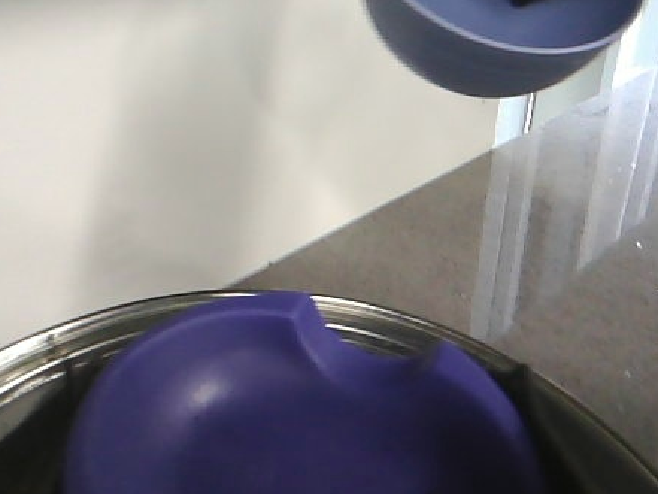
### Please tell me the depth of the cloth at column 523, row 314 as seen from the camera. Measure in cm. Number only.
no cloth in view

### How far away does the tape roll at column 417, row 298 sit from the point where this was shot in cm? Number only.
no tape roll in view

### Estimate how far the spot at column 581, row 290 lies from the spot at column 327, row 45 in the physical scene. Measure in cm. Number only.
28.2

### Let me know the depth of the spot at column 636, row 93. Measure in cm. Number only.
100.5

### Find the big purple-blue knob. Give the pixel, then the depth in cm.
column 293, row 458, 9.2 cm

